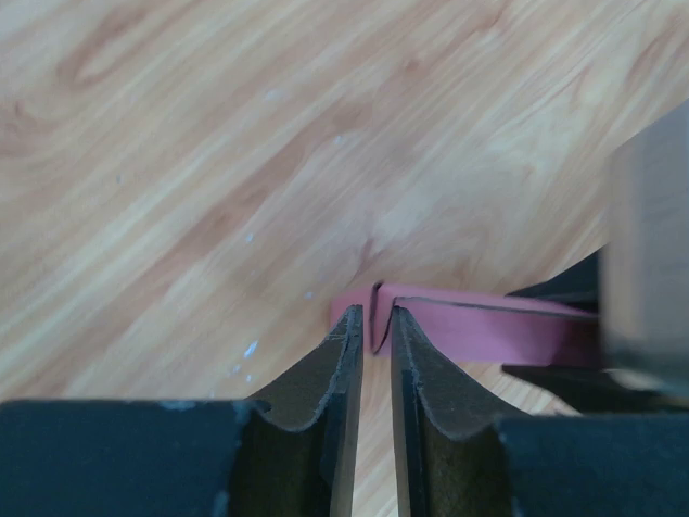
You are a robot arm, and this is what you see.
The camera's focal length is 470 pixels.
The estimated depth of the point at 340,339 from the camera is 113 millimetres.
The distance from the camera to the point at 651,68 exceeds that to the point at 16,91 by 75 millimetres.
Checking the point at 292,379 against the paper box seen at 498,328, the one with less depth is the point at 292,379.
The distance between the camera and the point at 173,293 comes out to 225 millimetres.
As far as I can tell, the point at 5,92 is 219 millimetres from the camera.
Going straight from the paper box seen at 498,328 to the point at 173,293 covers 148 millimetres.
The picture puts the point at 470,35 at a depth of 270 millimetres.
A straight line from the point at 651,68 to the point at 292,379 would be 333 millimetres long.
